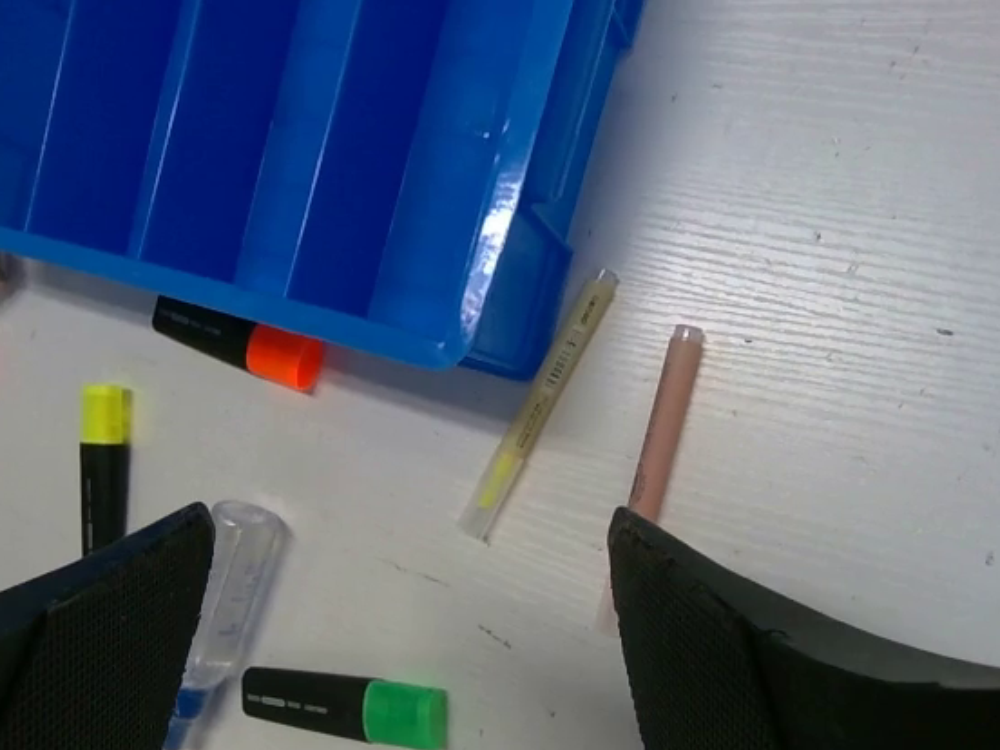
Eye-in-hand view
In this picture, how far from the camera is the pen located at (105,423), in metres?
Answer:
0.383 m
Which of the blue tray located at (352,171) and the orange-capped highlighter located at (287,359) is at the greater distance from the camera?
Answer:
the orange-capped highlighter
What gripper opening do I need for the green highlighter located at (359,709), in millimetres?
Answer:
26 mm
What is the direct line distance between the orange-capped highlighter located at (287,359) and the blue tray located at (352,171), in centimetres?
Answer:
9.0 cm
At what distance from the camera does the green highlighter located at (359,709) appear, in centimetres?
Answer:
30.5 cm
